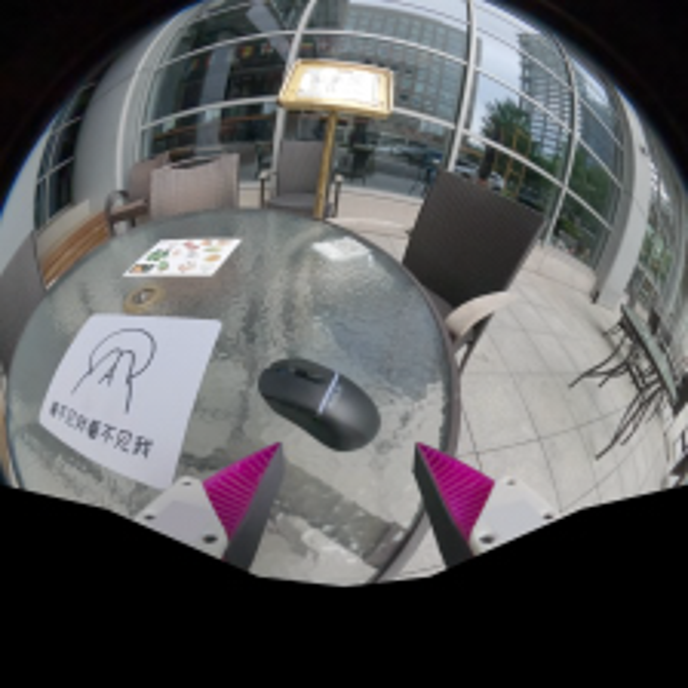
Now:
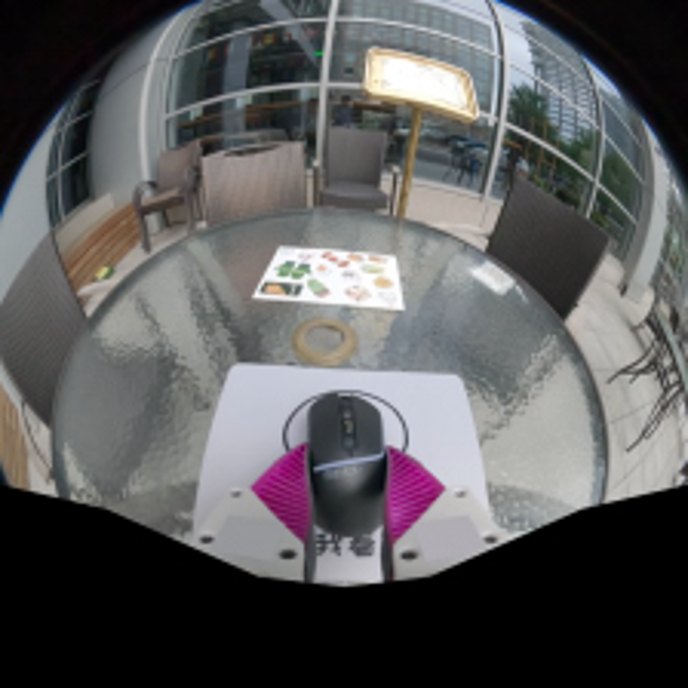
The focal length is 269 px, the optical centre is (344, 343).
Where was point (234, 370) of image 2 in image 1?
[89, 320]
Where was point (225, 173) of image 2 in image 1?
[169, 184]
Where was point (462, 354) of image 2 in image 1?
[240, 306]
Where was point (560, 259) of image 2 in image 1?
[485, 247]
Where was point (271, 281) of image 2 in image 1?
[139, 263]
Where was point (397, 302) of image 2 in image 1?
[210, 270]
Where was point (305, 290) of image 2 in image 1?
[154, 268]
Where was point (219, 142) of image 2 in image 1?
[188, 154]
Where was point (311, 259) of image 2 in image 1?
[174, 246]
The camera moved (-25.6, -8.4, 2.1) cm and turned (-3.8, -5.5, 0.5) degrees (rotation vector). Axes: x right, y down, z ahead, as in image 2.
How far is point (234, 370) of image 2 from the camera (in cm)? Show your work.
Match in image 1: (89, 320)
Lens distortion: too large to triangulate
Depth ≈ 28.6 cm
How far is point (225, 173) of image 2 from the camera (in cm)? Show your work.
Match in image 1: (169, 184)
Lens distortion: too large to triangulate
Depth ≈ 95.4 cm
